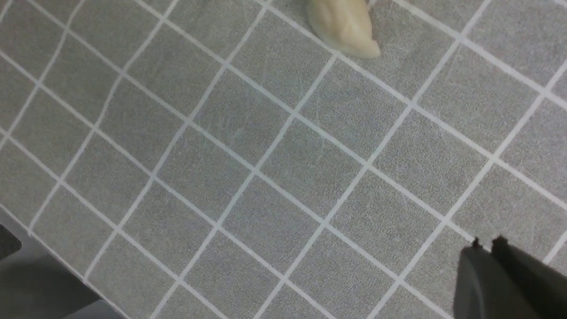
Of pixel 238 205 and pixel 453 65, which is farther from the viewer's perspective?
pixel 238 205

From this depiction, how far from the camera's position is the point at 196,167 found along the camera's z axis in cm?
27.0

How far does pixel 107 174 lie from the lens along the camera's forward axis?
285 mm

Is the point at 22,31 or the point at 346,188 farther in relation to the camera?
the point at 22,31

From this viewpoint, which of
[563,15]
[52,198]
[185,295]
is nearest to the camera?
[563,15]

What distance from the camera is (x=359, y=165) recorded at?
24.9cm

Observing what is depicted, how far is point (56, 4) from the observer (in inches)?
11.70

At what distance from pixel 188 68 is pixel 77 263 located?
134 mm

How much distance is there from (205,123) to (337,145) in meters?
0.077

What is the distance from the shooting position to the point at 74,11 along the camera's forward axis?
294mm

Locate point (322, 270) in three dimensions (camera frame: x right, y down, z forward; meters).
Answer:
(0.021, 0.060, 0.251)

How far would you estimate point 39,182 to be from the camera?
11.71 inches

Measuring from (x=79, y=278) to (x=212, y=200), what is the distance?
0.098 m

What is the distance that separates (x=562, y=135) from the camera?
22.4cm

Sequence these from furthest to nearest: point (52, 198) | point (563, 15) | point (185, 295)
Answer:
point (52, 198)
point (185, 295)
point (563, 15)

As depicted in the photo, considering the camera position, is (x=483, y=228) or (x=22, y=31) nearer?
(x=483, y=228)

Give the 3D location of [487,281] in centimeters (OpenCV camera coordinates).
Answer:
(4.0, 2.4, 9.1)

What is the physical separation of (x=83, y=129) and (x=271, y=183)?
122mm

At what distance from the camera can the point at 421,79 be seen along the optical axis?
9.55 inches

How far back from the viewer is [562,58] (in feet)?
0.742

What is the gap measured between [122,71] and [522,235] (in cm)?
23.7

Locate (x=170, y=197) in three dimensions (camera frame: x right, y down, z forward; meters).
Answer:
(-0.065, 0.022, 0.275)

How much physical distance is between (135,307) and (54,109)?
0.130m
